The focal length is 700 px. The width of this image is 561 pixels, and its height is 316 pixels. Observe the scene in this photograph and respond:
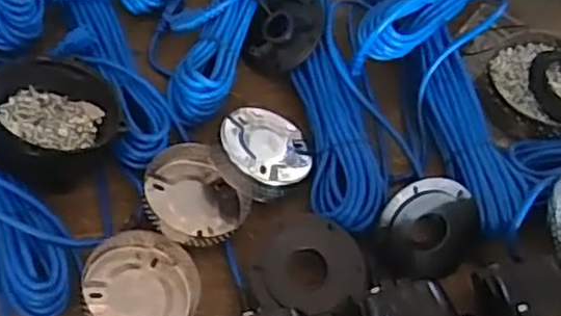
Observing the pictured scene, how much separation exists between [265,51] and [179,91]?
0.13 metres

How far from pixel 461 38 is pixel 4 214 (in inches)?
21.01

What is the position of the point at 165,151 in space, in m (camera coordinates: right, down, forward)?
(-0.118, -0.007, 0.709)

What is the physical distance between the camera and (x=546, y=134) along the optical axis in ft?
2.63

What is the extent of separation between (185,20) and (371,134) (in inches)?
9.98

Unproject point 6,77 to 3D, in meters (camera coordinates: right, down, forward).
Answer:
(-0.272, -0.080, 0.670)

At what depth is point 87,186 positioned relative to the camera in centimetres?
72.1

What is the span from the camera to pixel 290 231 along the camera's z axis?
686 mm

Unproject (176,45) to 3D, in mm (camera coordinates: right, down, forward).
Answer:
(-125, -134, 817)

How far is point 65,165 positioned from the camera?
69.8 centimetres

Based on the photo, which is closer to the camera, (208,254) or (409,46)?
(208,254)

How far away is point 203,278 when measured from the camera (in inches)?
26.29

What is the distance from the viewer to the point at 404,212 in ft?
2.22

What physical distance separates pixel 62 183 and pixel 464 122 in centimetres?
43.5

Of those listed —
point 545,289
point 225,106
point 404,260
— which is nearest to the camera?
point 545,289

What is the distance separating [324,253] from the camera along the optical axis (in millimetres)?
682

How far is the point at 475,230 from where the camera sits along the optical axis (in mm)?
713

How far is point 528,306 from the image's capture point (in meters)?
0.63

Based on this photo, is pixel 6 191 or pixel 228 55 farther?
pixel 228 55

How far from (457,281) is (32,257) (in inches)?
16.21

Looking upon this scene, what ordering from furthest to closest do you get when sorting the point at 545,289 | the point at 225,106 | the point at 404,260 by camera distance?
the point at 225,106, the point at 404,260, the point at 545,289

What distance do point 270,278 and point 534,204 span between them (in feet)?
0.89

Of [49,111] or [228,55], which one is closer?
[49,111]
